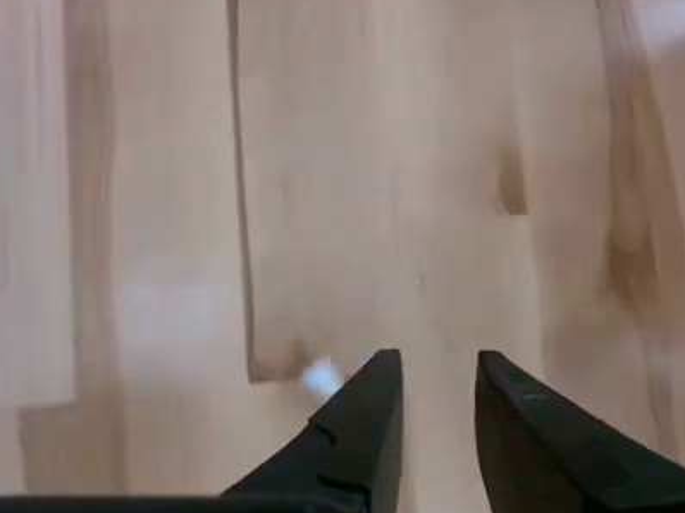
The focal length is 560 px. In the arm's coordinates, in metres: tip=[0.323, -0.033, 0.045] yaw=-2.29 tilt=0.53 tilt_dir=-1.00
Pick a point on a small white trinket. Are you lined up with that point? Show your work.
Small white trinket: at (317, 381)
Where the gripper would land: (399, 378)
Gap right in the image ≈ -0.023 m
Gap up in the image ≈ -0.001 m
Image right, in the arm's axes = (cos(yaw), sin(yaw)) = (cos(-2.29), sin(-2.29)) = (-0.659, -0.752)
Image up, in the arm's axes = (-sin(yaw), cos(yaw)) = (0.752, -0.659)
Move = gap right × image right + gap up × image up = -0.023 × (-0.659, -0.752) + (-0.001) × (0.752, -0.659) = (0.014, 0.018) m
Goal = tip + move = (0.323, -0.033) + (0.014, 0.018) = (0.337, -0.015) m
Distance to move = √(0.014² + 0.018²) = 0.023 m
Lined up (within 0.02 m)? 0.023 ≥ 0.02, so no
